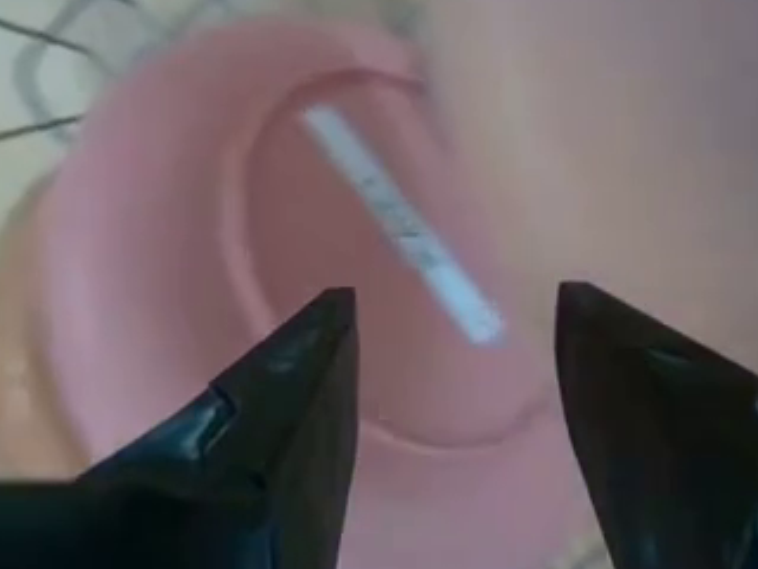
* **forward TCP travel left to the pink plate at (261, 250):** 9.2 cm.
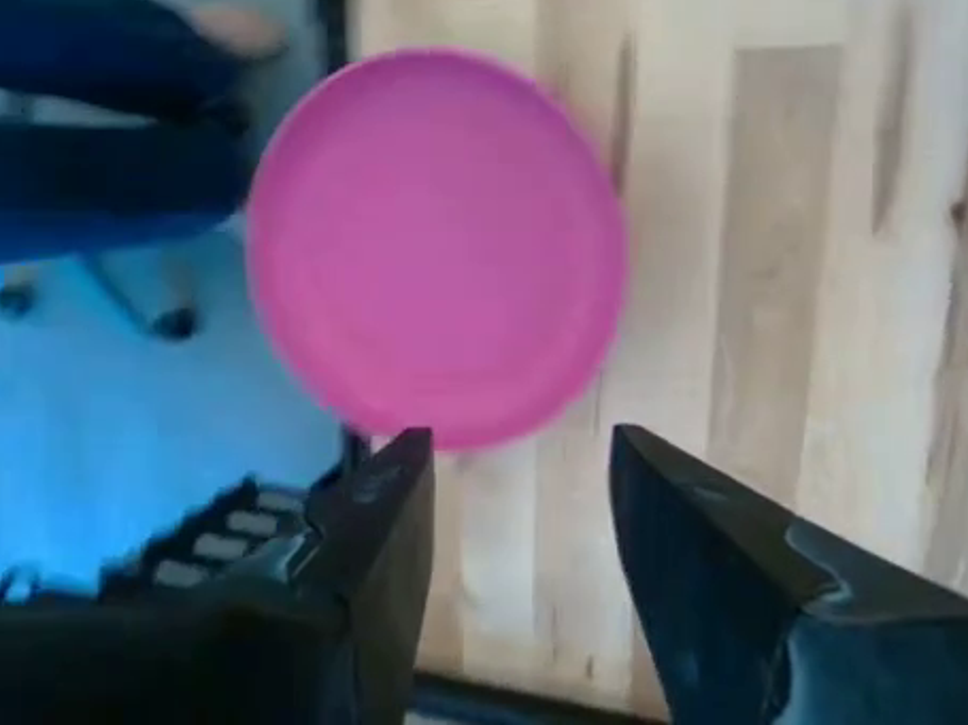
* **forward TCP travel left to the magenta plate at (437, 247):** 25.4 cm.
